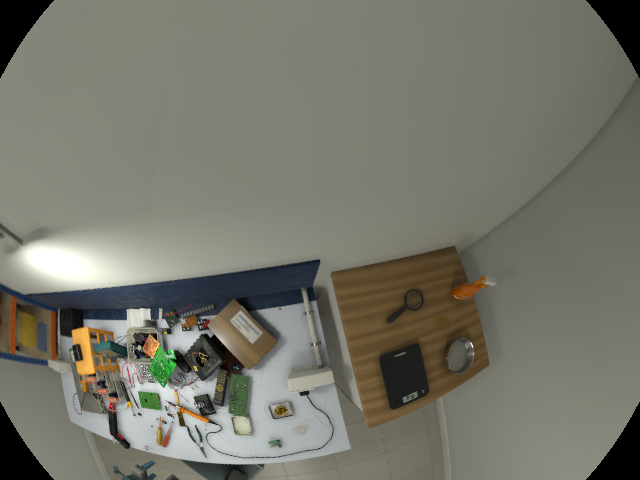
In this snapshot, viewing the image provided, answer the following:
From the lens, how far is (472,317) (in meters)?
0.743

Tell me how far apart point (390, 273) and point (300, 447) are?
2.667 feet

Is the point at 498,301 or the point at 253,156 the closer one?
the point at 253,156

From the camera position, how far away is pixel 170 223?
0.312 metres

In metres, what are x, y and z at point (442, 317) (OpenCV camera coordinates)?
(0.494, 0.313, 0.736)

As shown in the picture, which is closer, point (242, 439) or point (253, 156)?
point (253, 156)

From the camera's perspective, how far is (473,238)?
0.890 meters

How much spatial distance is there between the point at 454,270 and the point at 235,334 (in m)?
0.957

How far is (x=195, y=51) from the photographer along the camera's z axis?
0.359 feet

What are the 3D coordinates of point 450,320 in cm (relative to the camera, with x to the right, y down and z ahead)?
(53.6, 33.0, 73.2)

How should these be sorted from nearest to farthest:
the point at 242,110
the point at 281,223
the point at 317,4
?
the point at 317,4
the point at 242,110
the point at 281,223

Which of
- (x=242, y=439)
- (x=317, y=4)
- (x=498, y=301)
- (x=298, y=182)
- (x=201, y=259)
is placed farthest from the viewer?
(x=498, y=301)

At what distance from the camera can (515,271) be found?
0.716 metres

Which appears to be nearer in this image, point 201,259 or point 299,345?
point 201,259

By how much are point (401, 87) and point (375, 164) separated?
131 mm

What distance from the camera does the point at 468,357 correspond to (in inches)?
25.52

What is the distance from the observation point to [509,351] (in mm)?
707

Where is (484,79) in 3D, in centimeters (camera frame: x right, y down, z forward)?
(21.2, -20.7, 16.5)

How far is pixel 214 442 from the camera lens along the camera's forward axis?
1.743ft

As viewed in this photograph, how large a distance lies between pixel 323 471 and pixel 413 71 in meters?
2.129

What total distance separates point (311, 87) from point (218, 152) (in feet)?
0.423

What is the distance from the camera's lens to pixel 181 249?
15.74 inches

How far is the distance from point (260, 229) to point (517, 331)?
3.996 ft
